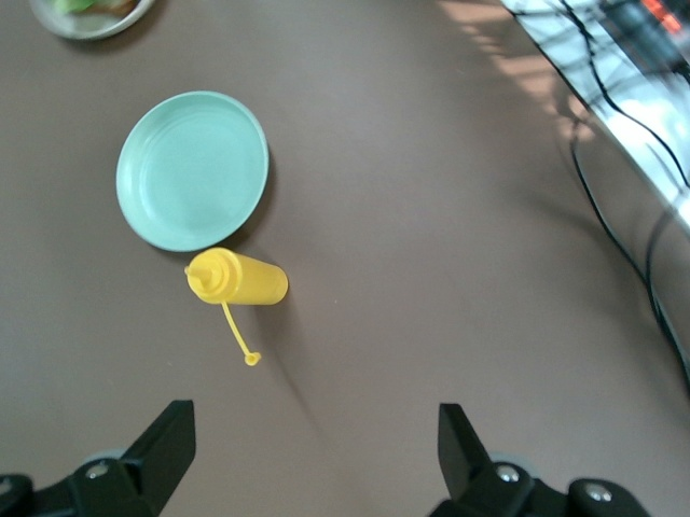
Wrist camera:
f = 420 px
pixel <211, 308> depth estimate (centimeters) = 50
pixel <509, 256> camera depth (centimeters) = 45
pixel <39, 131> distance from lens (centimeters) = 58
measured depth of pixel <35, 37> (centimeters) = 60
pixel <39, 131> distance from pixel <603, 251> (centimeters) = 73
